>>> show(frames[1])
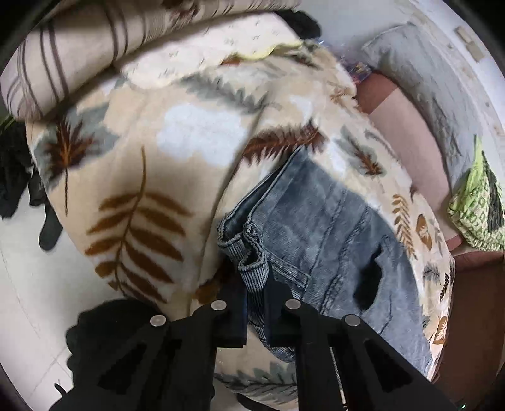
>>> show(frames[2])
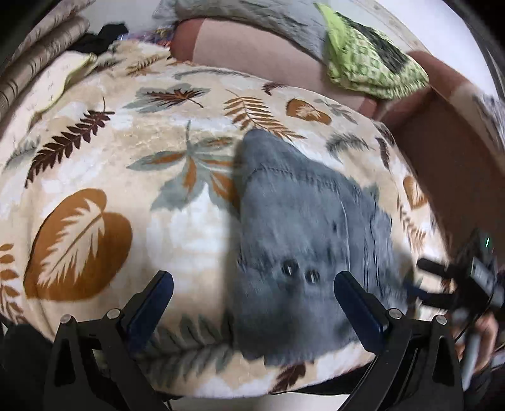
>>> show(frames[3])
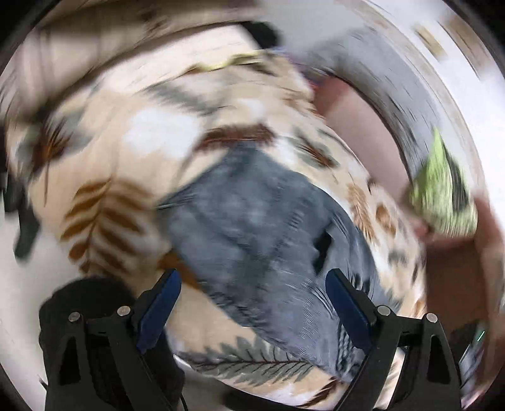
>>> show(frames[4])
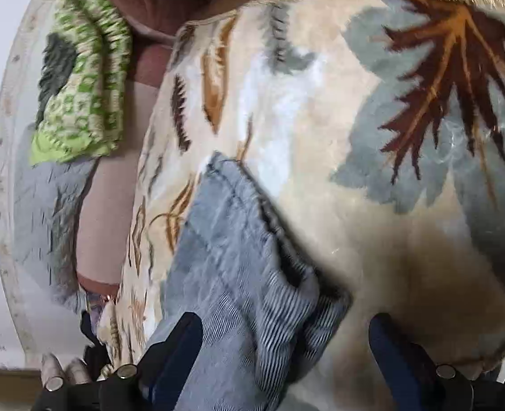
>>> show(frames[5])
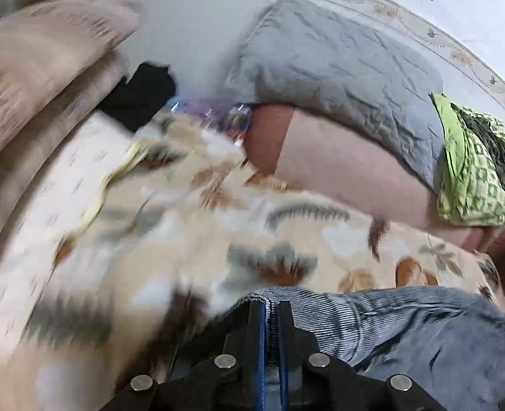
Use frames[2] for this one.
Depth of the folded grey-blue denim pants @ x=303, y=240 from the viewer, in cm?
15.1 cm.

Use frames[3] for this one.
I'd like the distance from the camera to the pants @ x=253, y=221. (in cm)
16.7 cm.

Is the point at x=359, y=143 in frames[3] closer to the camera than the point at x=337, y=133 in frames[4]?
No.

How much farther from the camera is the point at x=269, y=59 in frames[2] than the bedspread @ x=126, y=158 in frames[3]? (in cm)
28.9 cm.

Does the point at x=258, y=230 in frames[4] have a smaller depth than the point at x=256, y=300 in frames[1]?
No.

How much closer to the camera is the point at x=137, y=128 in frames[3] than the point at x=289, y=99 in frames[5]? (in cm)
40.5 cm.

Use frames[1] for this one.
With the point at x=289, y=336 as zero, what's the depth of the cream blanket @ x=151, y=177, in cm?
7.6 cm.

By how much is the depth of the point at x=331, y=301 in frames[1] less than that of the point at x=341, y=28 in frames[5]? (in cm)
41.5 cm.

